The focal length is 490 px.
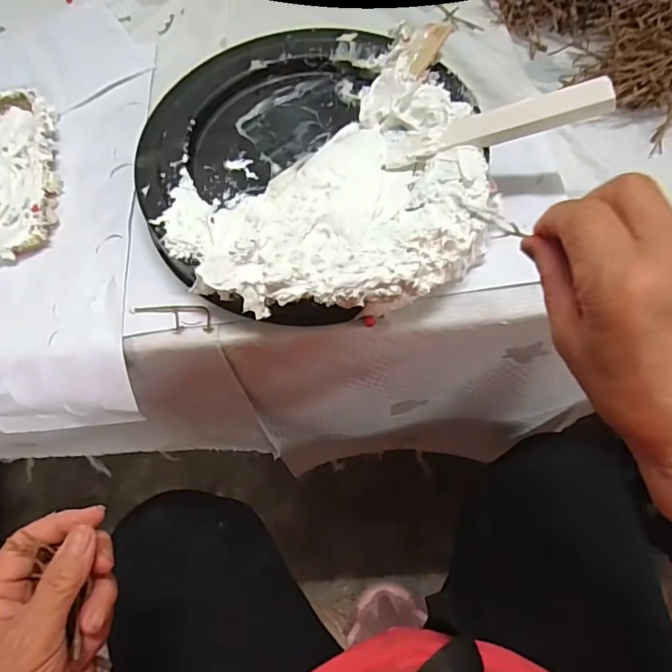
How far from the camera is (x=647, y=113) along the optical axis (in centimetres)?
45.8

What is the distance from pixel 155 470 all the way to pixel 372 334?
0.848 m

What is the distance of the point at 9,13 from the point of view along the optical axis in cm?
55.2

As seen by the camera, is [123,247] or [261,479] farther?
[261,479]

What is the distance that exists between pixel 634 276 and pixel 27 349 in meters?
0.402

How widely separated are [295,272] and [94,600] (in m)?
0.232

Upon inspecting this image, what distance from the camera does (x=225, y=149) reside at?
0.414 meters

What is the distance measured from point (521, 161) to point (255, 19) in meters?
0.334

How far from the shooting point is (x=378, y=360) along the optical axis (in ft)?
1.322

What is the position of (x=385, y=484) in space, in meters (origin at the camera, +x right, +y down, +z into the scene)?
(0.097, 0.294, 0.969)

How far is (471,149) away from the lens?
1.213 feet

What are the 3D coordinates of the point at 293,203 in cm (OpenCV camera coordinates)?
(-3.2, -9.8, 36.3)

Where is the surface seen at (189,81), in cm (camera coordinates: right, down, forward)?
(-12.9, -22.5, 43.3)

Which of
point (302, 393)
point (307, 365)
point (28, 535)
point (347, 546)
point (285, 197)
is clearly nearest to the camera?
point (28, 535)

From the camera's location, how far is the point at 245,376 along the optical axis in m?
0.420

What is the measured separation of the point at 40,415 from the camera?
38.5 cm

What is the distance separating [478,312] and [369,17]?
36.7cm

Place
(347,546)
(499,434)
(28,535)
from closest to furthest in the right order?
(28,535), (499,434), (347,546)

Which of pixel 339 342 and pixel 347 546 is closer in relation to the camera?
pixel 339 342

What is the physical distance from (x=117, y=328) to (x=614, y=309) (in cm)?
33.0

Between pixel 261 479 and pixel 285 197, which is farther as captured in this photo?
pixel 261 479

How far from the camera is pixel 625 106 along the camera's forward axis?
44.7 cm

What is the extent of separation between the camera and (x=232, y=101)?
0.431 m
